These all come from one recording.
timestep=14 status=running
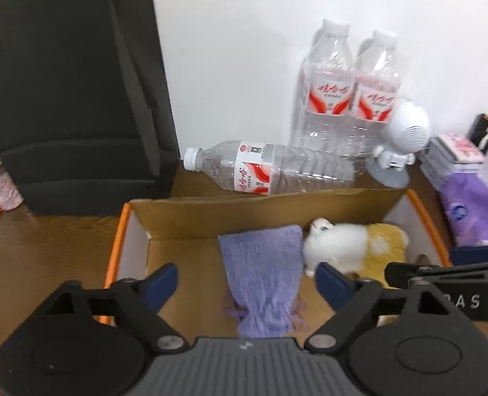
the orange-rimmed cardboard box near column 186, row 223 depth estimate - 28.6 centimeters
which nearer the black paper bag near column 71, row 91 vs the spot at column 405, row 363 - the spot at column 405, row 363
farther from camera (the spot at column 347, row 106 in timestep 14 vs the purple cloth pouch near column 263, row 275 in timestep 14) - the spot at column 347, row 106 in timestep 14
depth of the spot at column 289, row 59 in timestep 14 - 30.3 centimeters
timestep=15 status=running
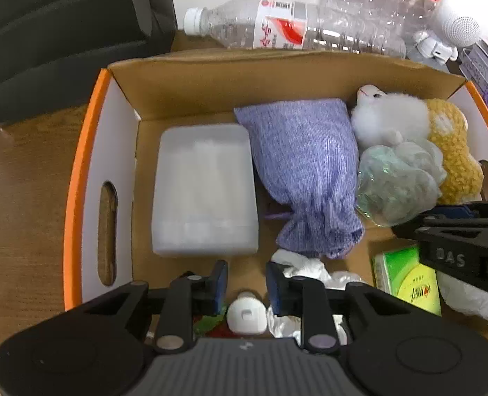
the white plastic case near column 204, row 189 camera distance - 15.3 centimeters
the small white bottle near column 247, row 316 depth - 15.6 centimeters
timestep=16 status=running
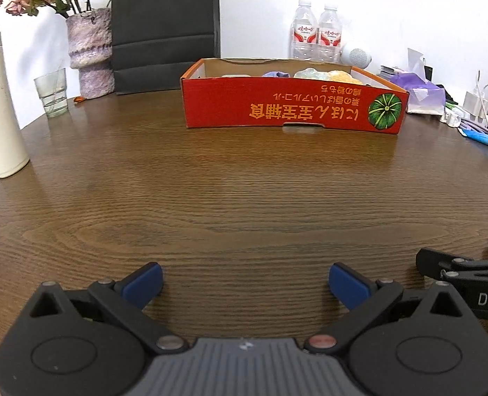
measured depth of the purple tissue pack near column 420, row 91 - 42.2 centimeters
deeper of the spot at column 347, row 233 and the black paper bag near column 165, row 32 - the black paper bag near column 165, row 32
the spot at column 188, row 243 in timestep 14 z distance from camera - 30.2 centimeters
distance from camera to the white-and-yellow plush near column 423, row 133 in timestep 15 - 16.3 centimeters
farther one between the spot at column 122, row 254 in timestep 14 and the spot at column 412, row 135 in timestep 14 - the spot at column 412, row 135 in timestep 14
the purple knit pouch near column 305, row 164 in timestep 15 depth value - 14.9 centimeters
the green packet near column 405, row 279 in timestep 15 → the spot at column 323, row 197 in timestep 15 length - 9.1 centimeters
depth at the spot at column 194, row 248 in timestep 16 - 17.3 centimeters
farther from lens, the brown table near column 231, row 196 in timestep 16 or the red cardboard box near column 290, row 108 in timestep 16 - the red cardboard box
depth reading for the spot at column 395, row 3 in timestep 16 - 47.7 centimeters
